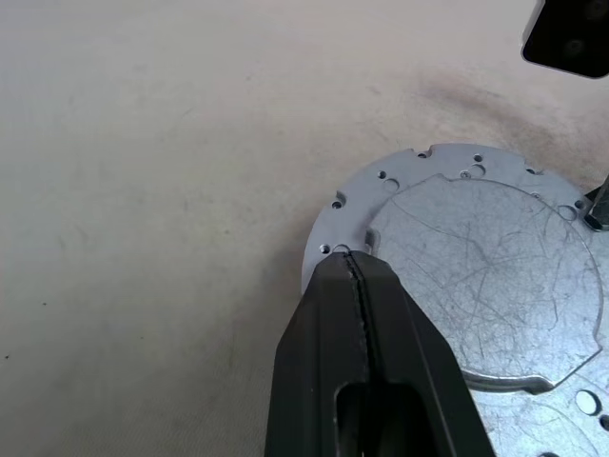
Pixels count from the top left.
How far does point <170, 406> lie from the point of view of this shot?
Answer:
11 cm from the camera.
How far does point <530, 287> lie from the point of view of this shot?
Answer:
10 cm from the camera.
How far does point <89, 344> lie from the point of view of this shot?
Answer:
11 cm from the camera.
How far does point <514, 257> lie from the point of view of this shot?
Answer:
10 cm from the camera.
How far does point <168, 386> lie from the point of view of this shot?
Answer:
11 cm from the camera.
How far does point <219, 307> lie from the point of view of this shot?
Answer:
13 cm from the camera.
